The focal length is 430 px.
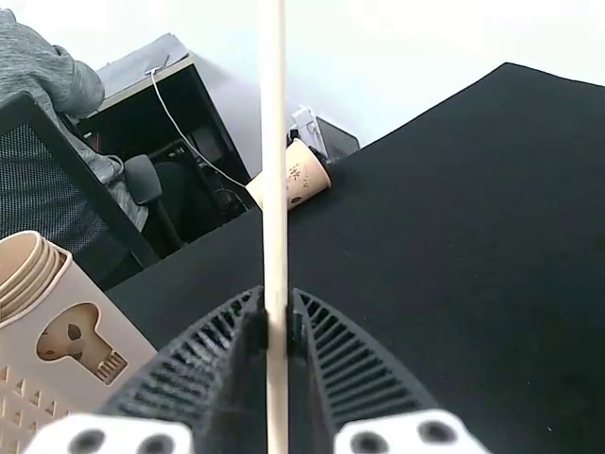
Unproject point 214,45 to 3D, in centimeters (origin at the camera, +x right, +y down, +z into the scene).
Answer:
(-32.7, -69.6, 169.9)

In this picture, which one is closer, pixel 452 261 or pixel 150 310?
pixel 452 261

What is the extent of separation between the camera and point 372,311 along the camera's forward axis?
0.34 metres

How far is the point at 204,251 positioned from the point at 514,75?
15.99 inches

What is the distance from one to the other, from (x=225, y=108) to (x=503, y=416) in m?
1.76

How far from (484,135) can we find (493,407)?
10.89 inches

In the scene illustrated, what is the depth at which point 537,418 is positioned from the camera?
254 millimetres

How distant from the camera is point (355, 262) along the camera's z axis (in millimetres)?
386

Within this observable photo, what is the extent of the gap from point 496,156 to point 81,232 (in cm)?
69.7

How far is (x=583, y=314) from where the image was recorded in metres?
0.29

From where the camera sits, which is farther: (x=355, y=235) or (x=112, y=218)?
(x=112, y=218)

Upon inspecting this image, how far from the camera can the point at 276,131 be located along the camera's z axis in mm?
117

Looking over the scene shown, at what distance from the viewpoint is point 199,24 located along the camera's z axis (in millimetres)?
1645

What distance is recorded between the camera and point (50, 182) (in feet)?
2.39

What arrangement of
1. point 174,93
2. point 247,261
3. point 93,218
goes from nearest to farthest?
point 247,261 < point 93,218 < point 174,93

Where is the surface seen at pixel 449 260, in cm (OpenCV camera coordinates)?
(12.4, 3.1, 35.0)

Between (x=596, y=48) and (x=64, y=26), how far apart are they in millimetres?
1609

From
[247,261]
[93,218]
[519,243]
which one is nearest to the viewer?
[519,243]

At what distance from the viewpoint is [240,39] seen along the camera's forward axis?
5.612ft

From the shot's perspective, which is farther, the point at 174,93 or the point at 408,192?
the point at 174,93

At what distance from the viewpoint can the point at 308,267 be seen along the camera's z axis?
15.90 inches

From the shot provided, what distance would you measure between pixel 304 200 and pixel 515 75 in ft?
0.92

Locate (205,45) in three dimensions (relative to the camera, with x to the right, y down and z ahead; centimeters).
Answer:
(-35.9, -69.2, 169.0)
